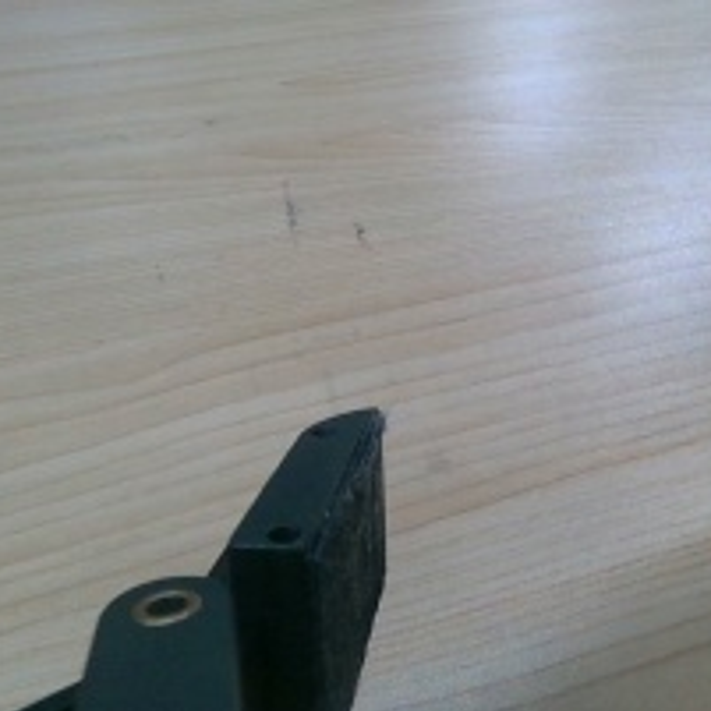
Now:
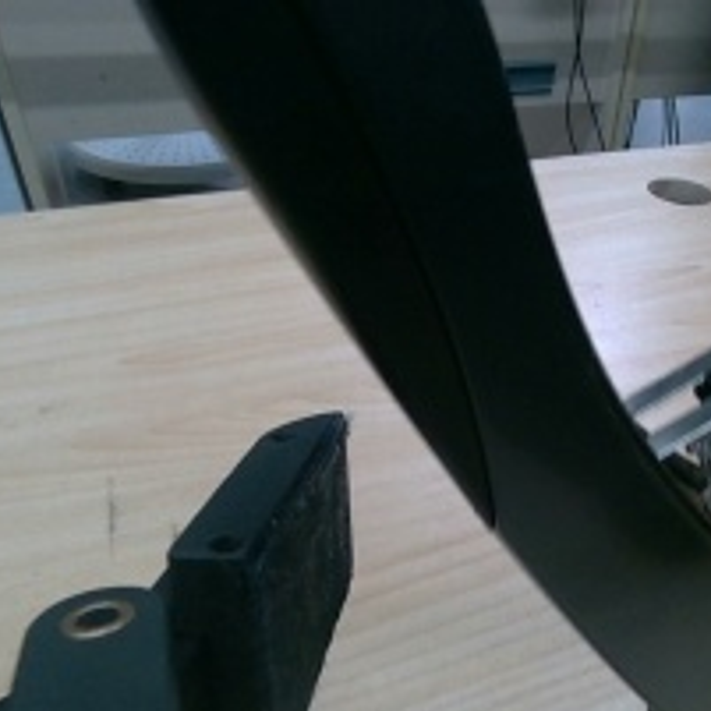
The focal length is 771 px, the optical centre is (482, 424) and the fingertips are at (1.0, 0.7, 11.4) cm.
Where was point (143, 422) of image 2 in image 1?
[312, 135]
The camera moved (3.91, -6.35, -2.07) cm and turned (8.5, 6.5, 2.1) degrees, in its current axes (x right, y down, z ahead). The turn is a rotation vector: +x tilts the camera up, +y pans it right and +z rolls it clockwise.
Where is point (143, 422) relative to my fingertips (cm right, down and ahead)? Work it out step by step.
Same point in image 1: (312, 135)
Lens distortion: small
Corrected for the turn = (312, 135) rotated by (-8.5, -6.5, -2.1) degrees = (218, 260)
Disparity in y = 260 − 422 = -162 px
Pixels from centre = 260 − 424 = -164 px
Depth = (focal length × move down − pixels from centre × move ahead) ÷ disparity = (771 × (-6.35) − (-164) × (-2.07)) ÷ (-162) = (-4895.85 − 339.48) ÷ (-162) = -5235.33 ÷ (-162) = 32.3 cm
Right of the camera = (x − centre x) × depth ÷ focal length = (143 − 482) × 32.3 ÷ 771 = -14.2 cm
Down from the camera = (y − centre y) × depth ÷ focal length = (422 − 424) × 32.3 ÷ 771 = -0.1 cm
From the fingertips = (right, down, depth) − fingertips = (-14.2, -0.1, 32.3) − (1.0, 0.7, 11.4) = (-15.2, -0.8, 20.9) cm
Between the fingers? no
